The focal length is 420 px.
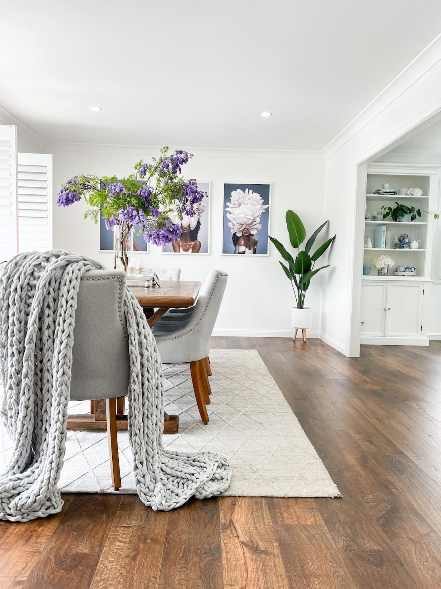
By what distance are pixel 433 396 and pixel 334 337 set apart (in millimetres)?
1885

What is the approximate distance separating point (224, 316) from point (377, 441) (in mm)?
3406

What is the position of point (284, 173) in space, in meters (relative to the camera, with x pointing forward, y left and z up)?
(5.41, -0.82, 1.54)

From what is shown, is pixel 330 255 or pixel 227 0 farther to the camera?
pixel 330 255

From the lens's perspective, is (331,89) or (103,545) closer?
(103,545)

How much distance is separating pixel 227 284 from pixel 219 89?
8.61 ft

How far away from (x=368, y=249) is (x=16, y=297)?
4.45m

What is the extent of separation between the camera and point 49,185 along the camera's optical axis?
4230mm

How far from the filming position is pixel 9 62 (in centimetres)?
305

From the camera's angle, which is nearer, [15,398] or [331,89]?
[15,398]

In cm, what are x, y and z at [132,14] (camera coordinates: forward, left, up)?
(241, 50, 160)

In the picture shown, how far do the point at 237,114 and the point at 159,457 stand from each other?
337 cm

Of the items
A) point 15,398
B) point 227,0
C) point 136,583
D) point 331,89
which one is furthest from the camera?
point 331,89

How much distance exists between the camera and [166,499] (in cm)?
160

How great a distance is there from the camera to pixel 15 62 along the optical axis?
10.0 ft

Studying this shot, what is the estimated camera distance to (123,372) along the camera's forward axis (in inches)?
65.1

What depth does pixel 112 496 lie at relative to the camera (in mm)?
1683

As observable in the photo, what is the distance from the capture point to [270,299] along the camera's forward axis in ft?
18.1

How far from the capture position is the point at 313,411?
2695mm

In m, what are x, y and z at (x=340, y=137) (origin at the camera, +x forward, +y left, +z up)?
(4.70, -1.33, 1.74)

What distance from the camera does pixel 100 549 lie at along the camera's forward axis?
1355 mm

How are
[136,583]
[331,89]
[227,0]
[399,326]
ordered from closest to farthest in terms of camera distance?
[136,583]
[227,0]
[331,89]
[399,326]

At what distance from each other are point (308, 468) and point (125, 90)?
321cm
